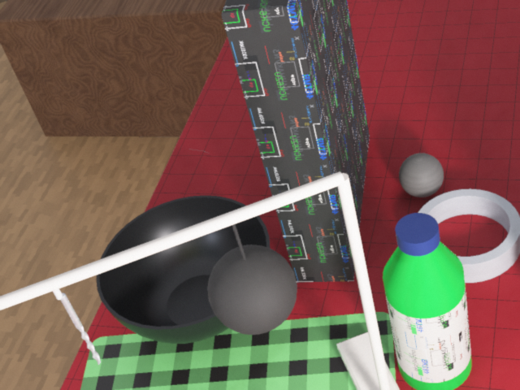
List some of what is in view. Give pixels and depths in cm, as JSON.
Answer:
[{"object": "box", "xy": [305, 119], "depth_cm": 68.7}, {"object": "ball", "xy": [421, 175], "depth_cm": 84.2}]

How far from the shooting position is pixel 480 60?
3.314ft

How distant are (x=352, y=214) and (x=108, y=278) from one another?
337mm

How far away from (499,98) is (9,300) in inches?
24.45

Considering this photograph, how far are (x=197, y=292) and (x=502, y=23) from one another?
504 millimetres

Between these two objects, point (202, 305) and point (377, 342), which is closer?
point (377, 342)

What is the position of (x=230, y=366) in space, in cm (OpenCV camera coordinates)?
(-2.6, 14.8, 77.1)

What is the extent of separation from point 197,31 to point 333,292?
1.222m

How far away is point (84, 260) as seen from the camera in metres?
1.927

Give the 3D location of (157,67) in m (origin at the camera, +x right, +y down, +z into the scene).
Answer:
(-0.234, -0.292, 2.030)

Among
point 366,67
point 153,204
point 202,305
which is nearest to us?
point 202,305

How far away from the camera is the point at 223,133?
1.013 metres

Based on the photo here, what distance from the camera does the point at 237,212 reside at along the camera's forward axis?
52.0cm

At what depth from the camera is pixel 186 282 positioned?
0.850m

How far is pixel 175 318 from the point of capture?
81.9 cm

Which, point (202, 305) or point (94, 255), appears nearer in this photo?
point (202, 305)

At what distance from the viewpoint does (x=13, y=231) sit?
2047 millimetres

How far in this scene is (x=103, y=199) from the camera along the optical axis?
2063 millimetres
